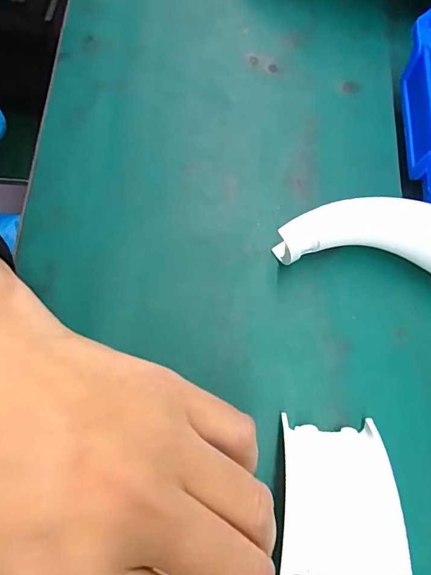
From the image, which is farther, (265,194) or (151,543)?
(265,194)

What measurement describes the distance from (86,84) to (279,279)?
0.535 ft

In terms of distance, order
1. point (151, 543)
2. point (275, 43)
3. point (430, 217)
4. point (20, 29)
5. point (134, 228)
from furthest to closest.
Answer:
1. point (20, 29)
2. point (275, 43)
3. point (134, 228)
4. point (430, 217)
5. point (151, 543)

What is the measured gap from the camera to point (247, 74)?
25.5cm

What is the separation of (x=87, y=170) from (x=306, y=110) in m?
0.134

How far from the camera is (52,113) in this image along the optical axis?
0.248 metres

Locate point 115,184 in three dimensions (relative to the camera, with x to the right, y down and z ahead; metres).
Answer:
(-0.055, -0.058, 0.240)

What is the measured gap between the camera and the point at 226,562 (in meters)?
0.120

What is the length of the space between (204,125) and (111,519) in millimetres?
201

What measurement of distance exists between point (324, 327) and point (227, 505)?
109mm

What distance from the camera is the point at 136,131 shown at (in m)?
0.244

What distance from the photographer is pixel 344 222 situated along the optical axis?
18.8 cm

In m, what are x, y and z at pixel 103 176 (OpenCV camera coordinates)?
(-0.062, -0.063, 0.242)

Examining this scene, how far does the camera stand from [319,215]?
18.7 centimetres

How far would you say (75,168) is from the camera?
242 mm

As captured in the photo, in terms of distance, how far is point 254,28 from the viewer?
0.265m

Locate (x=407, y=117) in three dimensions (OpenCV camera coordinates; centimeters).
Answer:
(10.7, -9.5, 22.5)

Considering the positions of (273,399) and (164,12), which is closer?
(273,399)

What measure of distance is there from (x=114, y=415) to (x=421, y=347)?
0.154 meters

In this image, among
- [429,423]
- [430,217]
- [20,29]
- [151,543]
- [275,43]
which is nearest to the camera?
[151,543]

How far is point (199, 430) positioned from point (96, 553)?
0.137ft

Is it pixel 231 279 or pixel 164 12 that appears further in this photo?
pixel 164 12

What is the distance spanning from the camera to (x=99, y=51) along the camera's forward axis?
0.258 meters
